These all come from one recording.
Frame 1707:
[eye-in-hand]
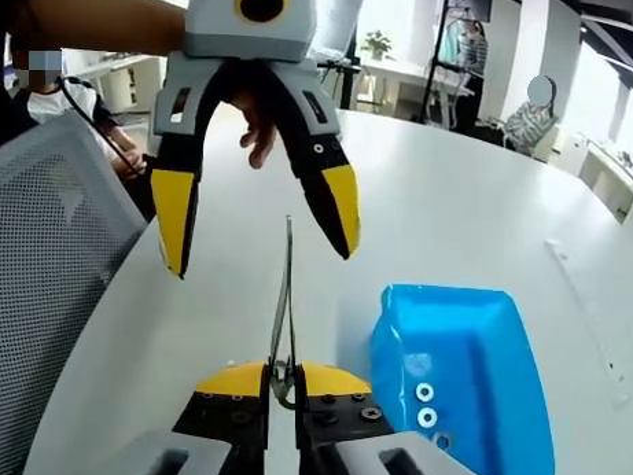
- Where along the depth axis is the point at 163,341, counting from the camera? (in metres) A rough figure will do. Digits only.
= 0.19
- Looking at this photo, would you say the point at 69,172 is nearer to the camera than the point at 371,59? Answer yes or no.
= yes
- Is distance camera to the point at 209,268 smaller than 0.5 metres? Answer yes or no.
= yes
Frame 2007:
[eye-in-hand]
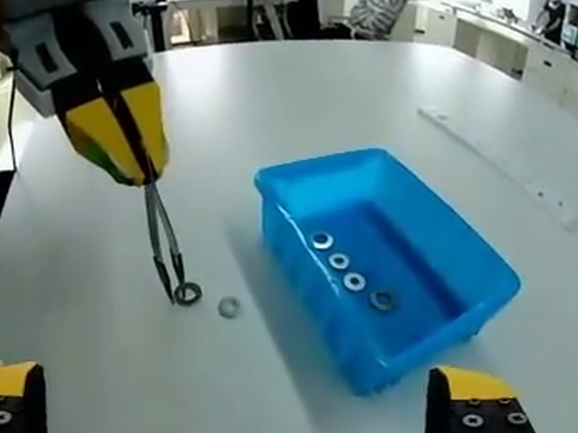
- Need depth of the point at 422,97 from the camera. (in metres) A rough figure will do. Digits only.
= 0.57
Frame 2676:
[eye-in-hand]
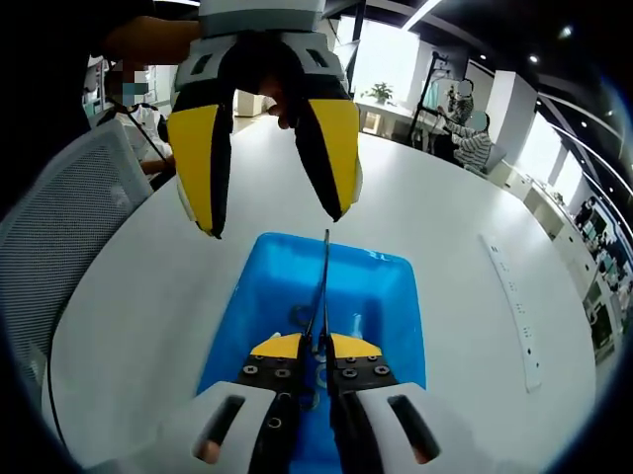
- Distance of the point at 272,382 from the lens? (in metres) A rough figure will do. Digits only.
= 0.06
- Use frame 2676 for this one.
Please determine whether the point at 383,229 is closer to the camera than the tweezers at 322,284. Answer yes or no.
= no
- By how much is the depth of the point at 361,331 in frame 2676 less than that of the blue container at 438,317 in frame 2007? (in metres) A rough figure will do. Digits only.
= 0.06
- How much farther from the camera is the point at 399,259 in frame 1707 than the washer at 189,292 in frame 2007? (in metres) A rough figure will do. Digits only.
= 0.07
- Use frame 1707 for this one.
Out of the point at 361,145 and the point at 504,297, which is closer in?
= point at 504,297
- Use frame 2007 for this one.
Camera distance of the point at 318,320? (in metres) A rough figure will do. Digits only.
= 0.21
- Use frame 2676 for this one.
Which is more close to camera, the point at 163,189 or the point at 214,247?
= point at 214,247
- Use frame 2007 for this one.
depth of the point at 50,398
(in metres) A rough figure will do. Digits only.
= 0.15
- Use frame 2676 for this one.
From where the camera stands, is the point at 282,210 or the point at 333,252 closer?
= point at 333,252
